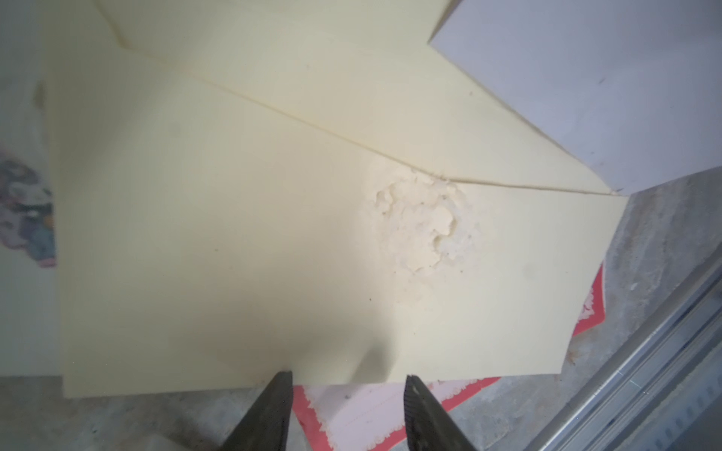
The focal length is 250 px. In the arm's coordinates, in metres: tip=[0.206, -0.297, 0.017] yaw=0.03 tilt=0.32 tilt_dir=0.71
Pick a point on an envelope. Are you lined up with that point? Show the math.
Envelope: at (234, 234)
Where the gripper would land: (341, 370)
Gap right in the image ≈ -0.034 m
Gap up in the image ≈ 0.055 m
Image right, in the arm's axes = (cos(yaw), sin(yaw)) = (cos(0.03), sin(0.03)) = (1.000, 0.030)
Image up, in the arm's axes = (-sin(yaw), cos(yaw)) = (-0.030, 1.000)
Move = gap right × image right + gap up × image up = -0.034 × (1.000, 0.030) + 0.055 × (-0.030, 1.000) = (-0.036, 0.054) m
Target = tip + move = (0.206, -0.297) + (-0.036, 0.054) = (0.170, -0.243) m
Length of the move = √((-0.036)² + 0.054²) = 0.065 m
Lined up (within 0.02 m)? 0.065 ≥ 0.02, so no
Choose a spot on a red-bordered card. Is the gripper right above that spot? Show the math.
Red-bordered card: at (371, 406)
Where the gripper would land: (341, 370)
Gap right in the image ≈ 0.015 m
Gap up in the image ≈ -0.026 m
Image right, in the arm's axes = (cos(yaw), sin(yaw)) = (cos(0.03), sin(0.03)) = (1.000, 0.030)
Image up, in the arm's axes = (-sin(yaw), cos(yaw)) = (-0.030, 1.000)
Move = gap right × image right + gap up × image up = 0.015 × (1.000, 0.030) + (-0.026) × (-0.030, 1.000) = (0.016, -0.026) m
Target = tip + move = (0.206, -0.297) + (0.016, -0.026) = (0.222, -0.323) m
Length of the move = √(0.016² + (-0.026)²) = 0.031 m
Lined up (within 0.02 m)? 0.031 ≥ 0.02, so no
